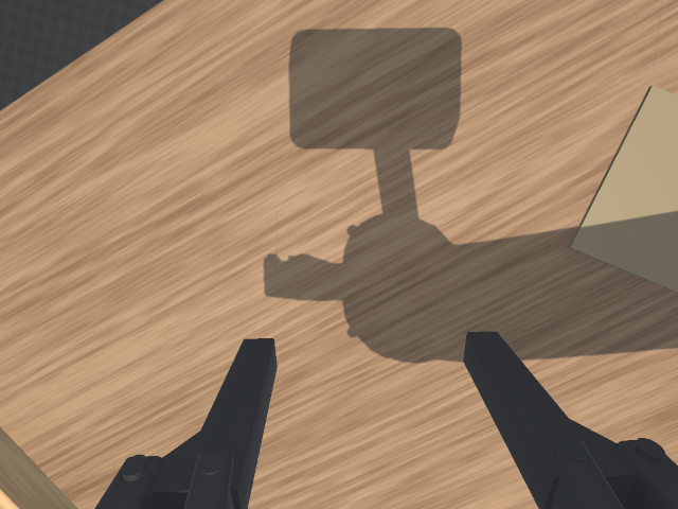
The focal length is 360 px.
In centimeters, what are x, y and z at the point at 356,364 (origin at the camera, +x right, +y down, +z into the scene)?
(0.9, 5.8, 19.1)

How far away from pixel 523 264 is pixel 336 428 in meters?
0.13

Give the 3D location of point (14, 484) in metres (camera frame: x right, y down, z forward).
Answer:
(-0.178, 0.125, 0.198)

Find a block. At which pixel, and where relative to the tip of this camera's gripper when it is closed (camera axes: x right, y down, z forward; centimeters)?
[25,481], offset (-18.5, 9.7, 8.7)

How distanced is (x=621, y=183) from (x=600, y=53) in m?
0.06

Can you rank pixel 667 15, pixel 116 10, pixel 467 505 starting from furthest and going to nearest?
1. pixel 116 10
2. pixel 467 505
3. pixel 667 15

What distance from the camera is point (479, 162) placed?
0.578ft

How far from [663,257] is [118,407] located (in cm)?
29.4

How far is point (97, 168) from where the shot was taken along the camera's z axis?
190mm

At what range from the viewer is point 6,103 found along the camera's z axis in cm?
85.6

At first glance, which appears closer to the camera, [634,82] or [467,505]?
[634,82]

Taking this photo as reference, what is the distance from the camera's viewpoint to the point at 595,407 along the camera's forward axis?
18.5 centimetres

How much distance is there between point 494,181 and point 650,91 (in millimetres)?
78

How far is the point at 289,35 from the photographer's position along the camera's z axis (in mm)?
176

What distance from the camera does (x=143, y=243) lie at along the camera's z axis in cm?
19.3

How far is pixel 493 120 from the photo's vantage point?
17.4cm

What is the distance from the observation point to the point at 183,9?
7.03 inches

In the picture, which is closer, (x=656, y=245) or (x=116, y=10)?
(x=656, y=245)
